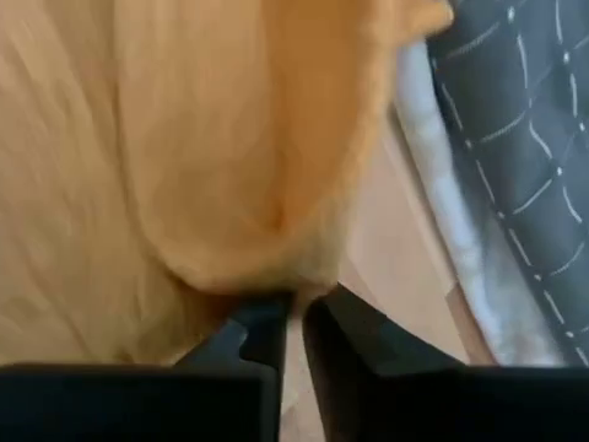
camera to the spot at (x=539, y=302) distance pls Approx. 19.3 centimetres
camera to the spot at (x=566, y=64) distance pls Approx. 16.9 centimetres
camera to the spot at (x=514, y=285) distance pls Approx. 20.1 centimetres
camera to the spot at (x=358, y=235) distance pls Approx. 17.3 centimetres
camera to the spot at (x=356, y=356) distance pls Approx. 6.8 centimetres
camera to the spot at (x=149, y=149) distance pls Approx. 11.1 centimetres
